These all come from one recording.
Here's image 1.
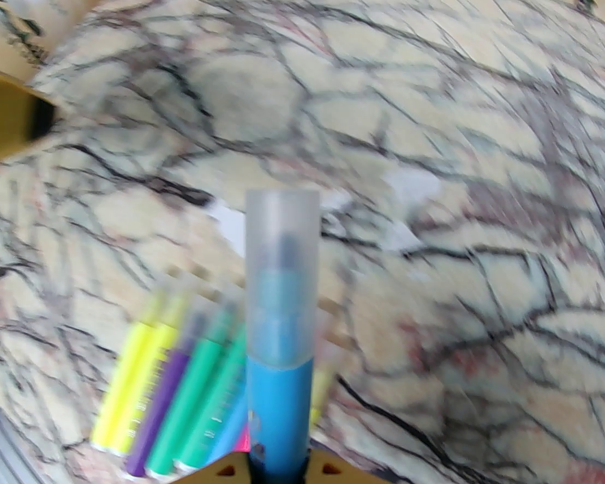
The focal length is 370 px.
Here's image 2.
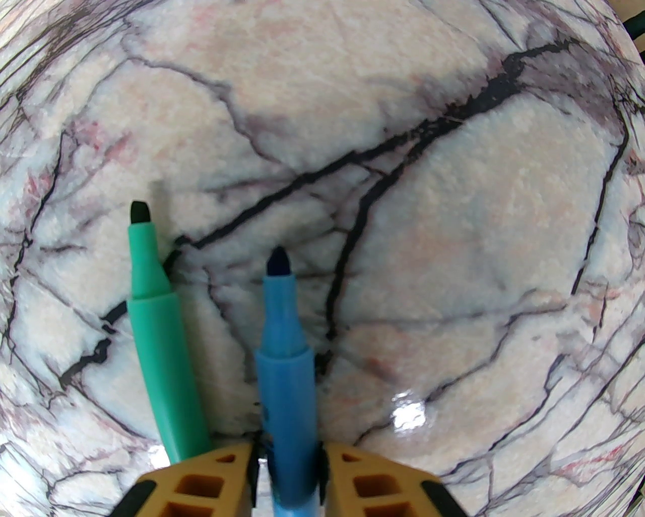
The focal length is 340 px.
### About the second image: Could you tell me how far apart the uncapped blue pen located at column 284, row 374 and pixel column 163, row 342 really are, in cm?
3.2

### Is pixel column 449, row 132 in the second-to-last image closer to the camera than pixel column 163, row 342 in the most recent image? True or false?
false

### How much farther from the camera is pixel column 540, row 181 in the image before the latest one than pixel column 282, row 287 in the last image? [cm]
12.3

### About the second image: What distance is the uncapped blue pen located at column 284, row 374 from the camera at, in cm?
7.8

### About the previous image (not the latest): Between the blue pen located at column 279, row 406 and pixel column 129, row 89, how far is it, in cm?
35.5

